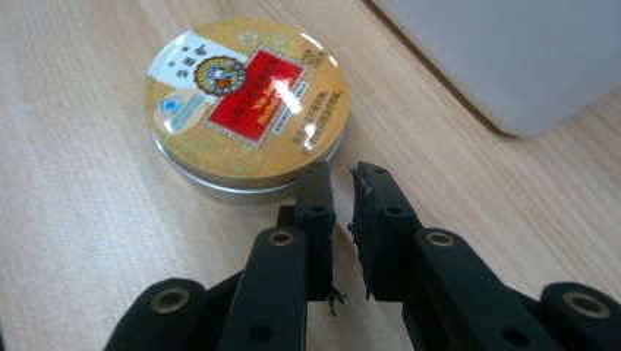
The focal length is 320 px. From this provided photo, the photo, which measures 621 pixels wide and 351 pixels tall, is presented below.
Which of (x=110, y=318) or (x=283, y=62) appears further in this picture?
(x=283, y=62)

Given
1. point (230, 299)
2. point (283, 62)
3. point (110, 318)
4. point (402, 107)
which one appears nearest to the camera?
point (230, 299)

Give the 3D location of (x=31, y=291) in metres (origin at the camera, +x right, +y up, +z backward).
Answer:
(-0.084, -0.035, -0.096)

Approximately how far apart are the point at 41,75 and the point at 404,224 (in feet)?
0.490

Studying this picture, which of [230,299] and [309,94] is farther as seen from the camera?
[309,94]

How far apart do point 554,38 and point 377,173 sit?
0.237 feet

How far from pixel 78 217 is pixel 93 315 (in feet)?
0.107

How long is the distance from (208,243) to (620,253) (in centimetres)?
16.2

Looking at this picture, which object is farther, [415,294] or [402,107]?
[402,107]

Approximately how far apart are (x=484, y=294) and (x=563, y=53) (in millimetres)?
90

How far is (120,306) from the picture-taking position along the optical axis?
97 mm

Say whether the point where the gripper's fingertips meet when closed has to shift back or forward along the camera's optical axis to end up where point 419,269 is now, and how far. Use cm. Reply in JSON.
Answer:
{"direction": "back", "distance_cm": 4.5}

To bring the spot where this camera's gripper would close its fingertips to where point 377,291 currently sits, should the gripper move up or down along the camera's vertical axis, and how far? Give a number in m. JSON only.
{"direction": "down", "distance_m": 0.021}

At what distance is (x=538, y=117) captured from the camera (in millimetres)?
119

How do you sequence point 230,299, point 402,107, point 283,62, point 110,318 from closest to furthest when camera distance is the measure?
point 230,299 → point 110,318 → point 283,62 → point 402,107

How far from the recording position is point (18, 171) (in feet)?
0.360

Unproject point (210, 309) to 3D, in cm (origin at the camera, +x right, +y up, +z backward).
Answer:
(-1.9, -2.5, -6.0)

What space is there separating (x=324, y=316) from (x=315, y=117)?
0.067 meters

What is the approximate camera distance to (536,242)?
0.411 feet

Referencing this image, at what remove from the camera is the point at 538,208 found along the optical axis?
0.433 ft

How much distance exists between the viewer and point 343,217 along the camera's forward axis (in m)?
0.114

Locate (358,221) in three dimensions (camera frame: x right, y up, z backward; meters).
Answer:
(0.014, -0.013, -0.093)

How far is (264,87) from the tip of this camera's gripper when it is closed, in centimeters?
4.7

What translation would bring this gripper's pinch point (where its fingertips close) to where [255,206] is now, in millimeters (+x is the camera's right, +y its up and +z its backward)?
(-29, -3, -4)

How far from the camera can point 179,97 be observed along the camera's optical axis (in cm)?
10.8

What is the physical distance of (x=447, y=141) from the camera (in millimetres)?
140

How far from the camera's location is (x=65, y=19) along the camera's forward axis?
0.140 meters
